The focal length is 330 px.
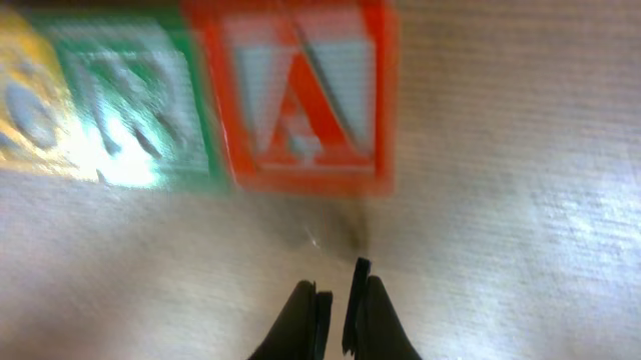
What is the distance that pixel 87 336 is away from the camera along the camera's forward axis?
169mm

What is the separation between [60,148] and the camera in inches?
2.71

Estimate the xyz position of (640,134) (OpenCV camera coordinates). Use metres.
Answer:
(0.071, -0.010, 0.071)

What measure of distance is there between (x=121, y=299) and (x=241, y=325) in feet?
0.191

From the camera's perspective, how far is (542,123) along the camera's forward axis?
0.074 meters

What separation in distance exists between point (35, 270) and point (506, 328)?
198mm

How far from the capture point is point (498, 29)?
67 mm

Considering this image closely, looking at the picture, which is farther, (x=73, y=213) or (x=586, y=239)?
(x=73, y=213)

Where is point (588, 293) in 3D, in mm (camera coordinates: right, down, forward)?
(78, 33, 93)

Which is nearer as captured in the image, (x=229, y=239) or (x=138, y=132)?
(x=138, y=132)

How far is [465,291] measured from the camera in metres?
0.102

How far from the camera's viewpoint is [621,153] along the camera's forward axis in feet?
0.242

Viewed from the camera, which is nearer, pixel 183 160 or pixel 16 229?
pixel 183 160

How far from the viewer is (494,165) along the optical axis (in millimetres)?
81

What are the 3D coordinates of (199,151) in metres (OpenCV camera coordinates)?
(-0.022, -0.005, 0.061)

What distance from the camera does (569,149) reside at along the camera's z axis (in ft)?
0.249

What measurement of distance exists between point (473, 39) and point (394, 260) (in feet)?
0.215

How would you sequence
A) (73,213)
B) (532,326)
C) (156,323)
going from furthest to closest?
1. (156,323)
2. (73,213)
3. (532,326)

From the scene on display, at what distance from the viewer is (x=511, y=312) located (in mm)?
102

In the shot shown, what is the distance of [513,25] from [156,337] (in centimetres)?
18.2

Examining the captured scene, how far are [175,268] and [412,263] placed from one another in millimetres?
89

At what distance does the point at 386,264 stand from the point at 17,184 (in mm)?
140

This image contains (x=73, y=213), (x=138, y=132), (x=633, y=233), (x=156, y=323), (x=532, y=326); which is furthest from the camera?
(x=156, y=323)
